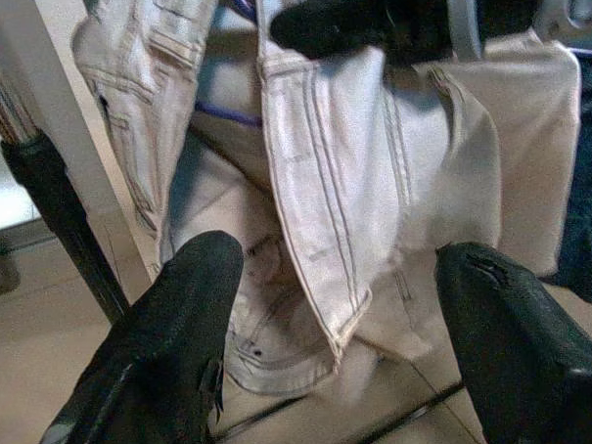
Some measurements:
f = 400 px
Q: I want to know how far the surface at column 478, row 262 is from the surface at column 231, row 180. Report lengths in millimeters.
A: 280
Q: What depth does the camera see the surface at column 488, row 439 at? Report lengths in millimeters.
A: 79
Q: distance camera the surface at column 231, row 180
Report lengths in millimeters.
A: 342
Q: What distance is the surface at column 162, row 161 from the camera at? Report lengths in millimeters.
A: 268
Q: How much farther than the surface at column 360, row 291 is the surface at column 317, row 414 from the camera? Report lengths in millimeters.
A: 632
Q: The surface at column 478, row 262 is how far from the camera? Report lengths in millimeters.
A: 81
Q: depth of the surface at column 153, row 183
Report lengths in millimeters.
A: 290
